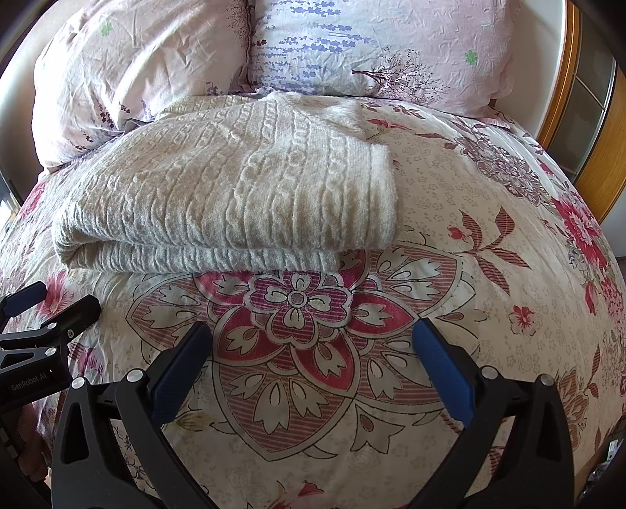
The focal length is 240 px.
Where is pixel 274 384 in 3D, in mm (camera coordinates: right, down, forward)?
(-17, 57, 94)

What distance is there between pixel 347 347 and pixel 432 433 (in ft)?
0.196

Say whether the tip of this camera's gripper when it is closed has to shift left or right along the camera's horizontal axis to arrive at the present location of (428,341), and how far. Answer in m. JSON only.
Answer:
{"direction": "right", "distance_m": 0.049}

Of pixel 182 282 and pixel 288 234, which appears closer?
pixel 288 234

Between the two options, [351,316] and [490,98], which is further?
[490,98]

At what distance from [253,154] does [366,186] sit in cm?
6.6

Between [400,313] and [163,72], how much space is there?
1.194 feet

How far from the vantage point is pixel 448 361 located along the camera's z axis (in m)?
0.073

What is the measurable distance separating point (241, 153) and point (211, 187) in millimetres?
35

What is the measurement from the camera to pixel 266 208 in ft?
0.291

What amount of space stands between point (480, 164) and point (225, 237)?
0.844ft

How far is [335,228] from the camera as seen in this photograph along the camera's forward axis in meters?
0.088

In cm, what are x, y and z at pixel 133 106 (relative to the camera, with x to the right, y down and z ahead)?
(-25.9, -21.3, 22.6)

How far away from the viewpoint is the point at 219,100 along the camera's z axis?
24.3 centimetres

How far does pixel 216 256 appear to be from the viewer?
11.6 cm

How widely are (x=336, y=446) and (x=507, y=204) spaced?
22.2cm

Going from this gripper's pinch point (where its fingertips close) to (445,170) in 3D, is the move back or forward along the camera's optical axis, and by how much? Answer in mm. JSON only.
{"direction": "forward", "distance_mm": 55}

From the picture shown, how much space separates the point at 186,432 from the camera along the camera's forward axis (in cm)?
7.6

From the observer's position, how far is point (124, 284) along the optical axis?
0.119 meters

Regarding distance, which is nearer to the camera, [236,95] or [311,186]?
[311,186]

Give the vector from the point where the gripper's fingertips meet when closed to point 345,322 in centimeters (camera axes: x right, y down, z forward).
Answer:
(1.4, -0.4, -1.8)

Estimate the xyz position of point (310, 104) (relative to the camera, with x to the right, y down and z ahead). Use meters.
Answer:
(-0.002, -0.126, 0.176)

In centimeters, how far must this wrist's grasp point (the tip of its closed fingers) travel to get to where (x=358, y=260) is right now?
4.1

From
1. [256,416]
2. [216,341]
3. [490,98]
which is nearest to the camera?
[256,416]

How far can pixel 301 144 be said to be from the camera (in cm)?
12.1

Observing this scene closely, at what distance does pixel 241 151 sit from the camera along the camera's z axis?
0.123 m

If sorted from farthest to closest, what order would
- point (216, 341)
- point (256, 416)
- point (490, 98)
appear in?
point (490, 98) > point (216, 341) > point (256, 416)
